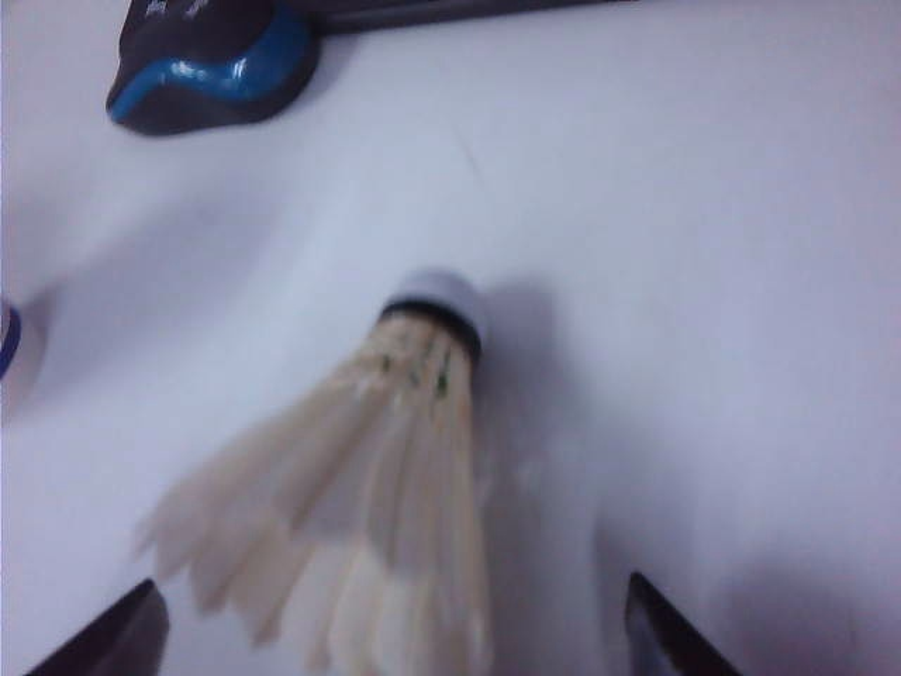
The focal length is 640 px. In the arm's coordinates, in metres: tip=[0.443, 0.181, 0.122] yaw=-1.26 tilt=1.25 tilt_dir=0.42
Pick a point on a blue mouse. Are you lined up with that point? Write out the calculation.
Blue mouse: pixel (204, 64)
Going straight down, the gripper lands at: (476, 650)
Error right in the image ≈ -0.093 m
Error up in the image ≈ 0.197 m
Image right, in the arm's axes = (cos(yaw), sin(yaw)) = (cos(-1.26), sin(-1.26)) = (0.306, -0.952)
Image up, in the arm's axes = (-sin(yaw), cos(yaw)) = (0.952, 0.306)
Move = error right · image right + error up · image up = -0.093 · (0.306, -0.952) + 0.197 · (0.952, 0.306) = (0.159, 0.149) m
New position = tip + move = (0.443, 0.181) + (0.159, 0.149) = (0.602, 0.330) m
Distance to move = √(0.159² + 0.149²) = 0.218 m
Lined up (within 0.02 m)? 0.218 ≥ 0.02, so no
